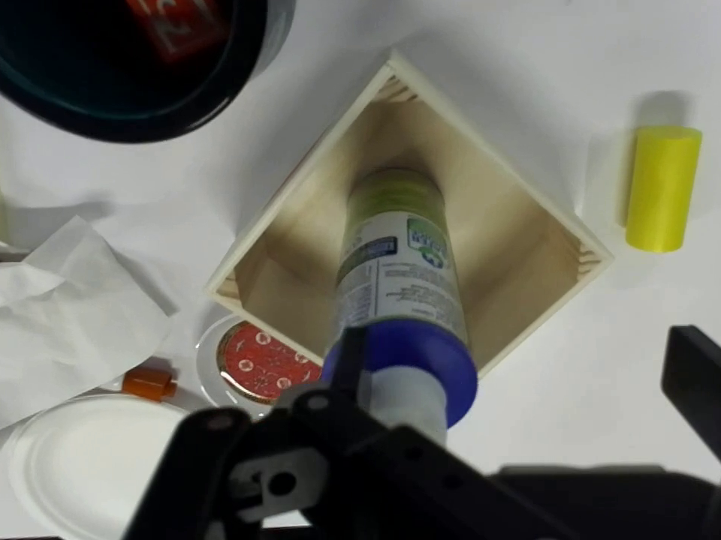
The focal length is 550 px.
Query: I'm wondering how far the box at (530, 256) is from the yellow cylinder at (668, 143). Use inches. A rough figure will do. Use a full sentence.
Result: The estimated distance from the box at (530, 256) to the yellow cylinder at (668, 143) is 3 in.
